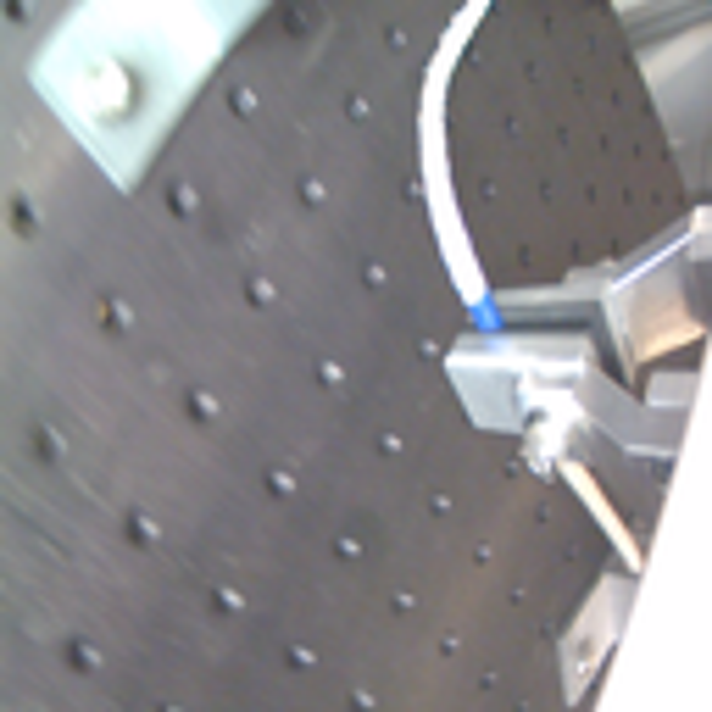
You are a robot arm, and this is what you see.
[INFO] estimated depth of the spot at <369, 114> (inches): 6.2
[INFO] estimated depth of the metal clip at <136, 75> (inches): 4.5
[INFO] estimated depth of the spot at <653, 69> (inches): 37.7
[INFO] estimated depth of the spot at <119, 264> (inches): 4.6
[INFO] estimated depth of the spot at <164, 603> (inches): 4.8
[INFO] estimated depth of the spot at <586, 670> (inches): 8.6
